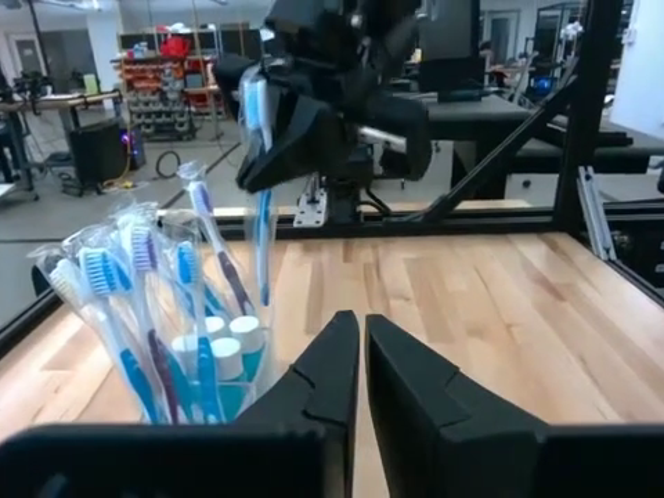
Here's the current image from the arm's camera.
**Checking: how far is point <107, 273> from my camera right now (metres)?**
0.260 metres

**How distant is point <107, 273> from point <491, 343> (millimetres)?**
385 millimetres

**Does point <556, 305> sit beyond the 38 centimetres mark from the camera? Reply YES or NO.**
YES

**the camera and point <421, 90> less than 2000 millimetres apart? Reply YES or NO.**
YES

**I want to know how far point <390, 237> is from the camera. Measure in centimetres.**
76.5 centimetres

